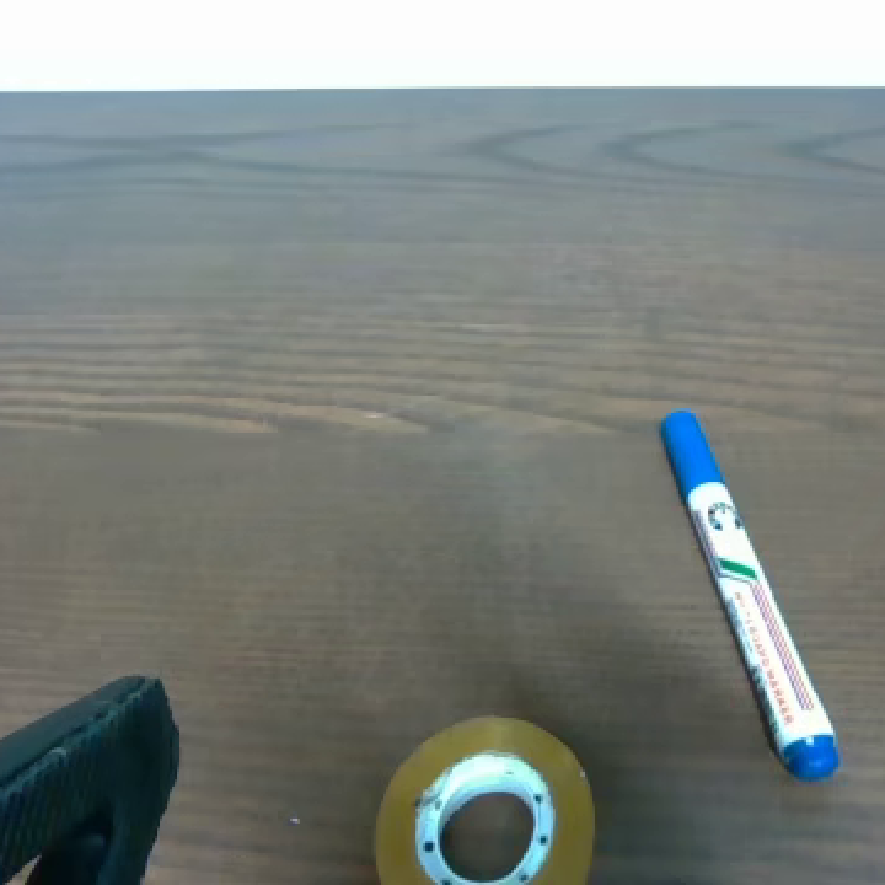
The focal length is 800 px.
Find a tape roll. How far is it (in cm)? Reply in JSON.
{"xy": [487, 758], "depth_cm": 21.5}
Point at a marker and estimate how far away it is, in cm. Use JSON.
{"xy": [797, 723], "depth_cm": 22.4}
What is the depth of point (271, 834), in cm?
21.8
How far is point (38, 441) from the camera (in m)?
0.325
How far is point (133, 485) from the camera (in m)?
0.307
